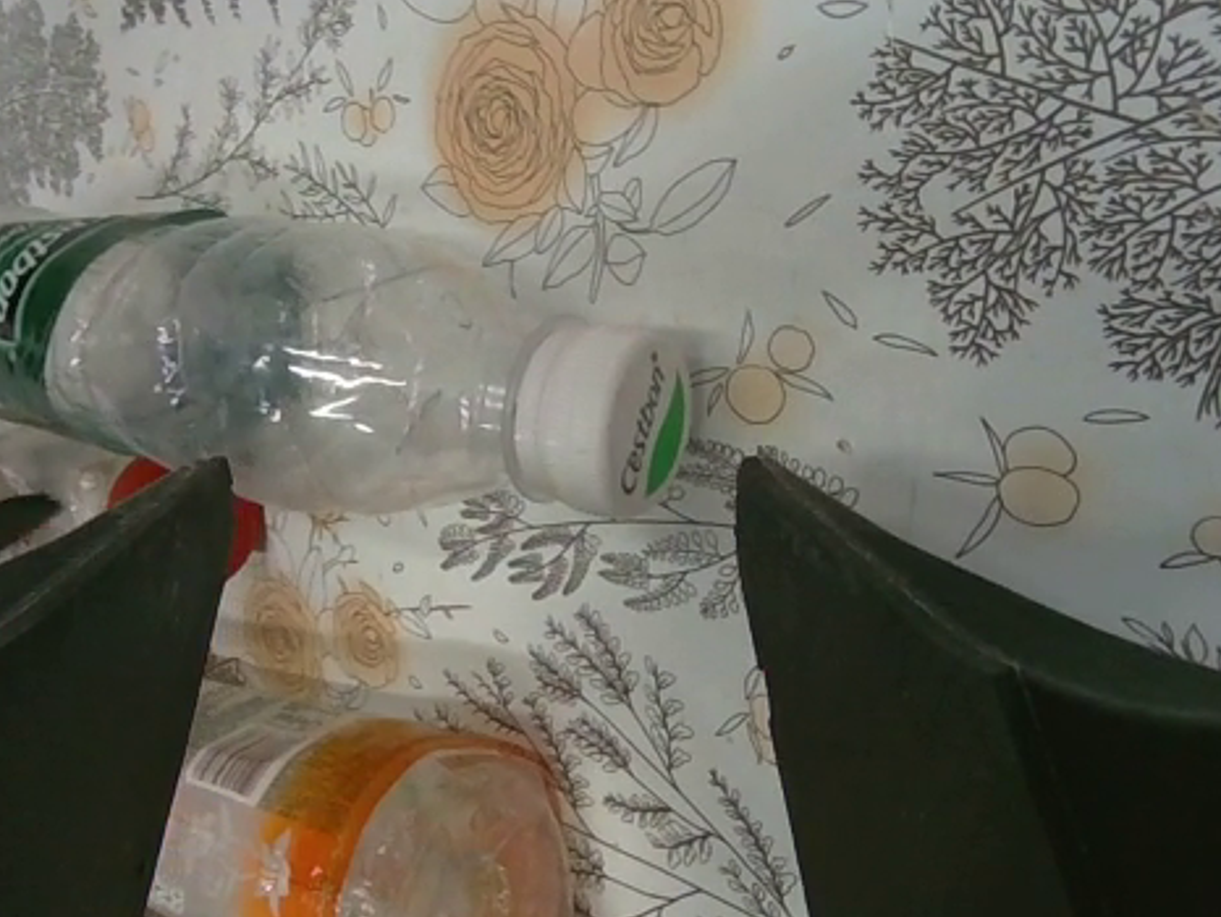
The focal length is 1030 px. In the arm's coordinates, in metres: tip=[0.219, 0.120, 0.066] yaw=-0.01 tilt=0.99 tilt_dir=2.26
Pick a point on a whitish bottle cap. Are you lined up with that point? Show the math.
Whitish bottle cap: at (603, 399)
Going straight down, the gripper lands at: (575, 456)
Gap right in the image ≈ 0.004 m
Gap up in the image ≈ 0.010 m
Image right, in the arm's axes = (cos(yaw), sin(yaw)) = (cos(-0.01), sin(-0.01)) = (1.000, -0.010)
Image up, in the arm's axes = (-sin(yaw), cos(yaw)) = (0.010, 1.000)
Move = gap right * image right + gap up * image up = 0.004 * (1.000, -0.010) + 0.010 * (0.010, 1.000) = (0.004, 0.010) m
New position = tip + move = (0.219, 0.120) + (0.004, 0.010) = (0.223, 0.130) m
Length of the move = sqrt(0.004^2 + 0.010^2) = 0.011 m
Lined up (within 0.02 m)? 0.011 < 0.02, so yes
